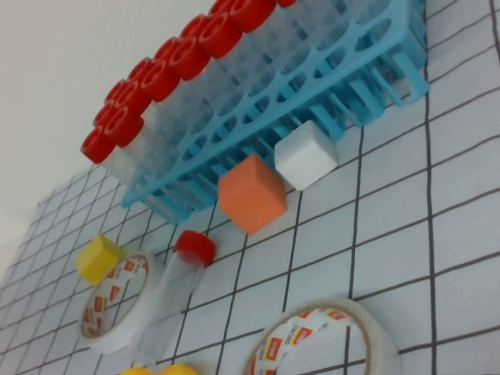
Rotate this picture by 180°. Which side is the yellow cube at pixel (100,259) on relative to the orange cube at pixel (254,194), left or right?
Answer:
right
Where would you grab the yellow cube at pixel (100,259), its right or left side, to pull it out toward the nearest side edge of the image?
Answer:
left
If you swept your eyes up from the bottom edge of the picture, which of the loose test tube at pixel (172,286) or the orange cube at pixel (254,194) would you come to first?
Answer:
the loose test tube
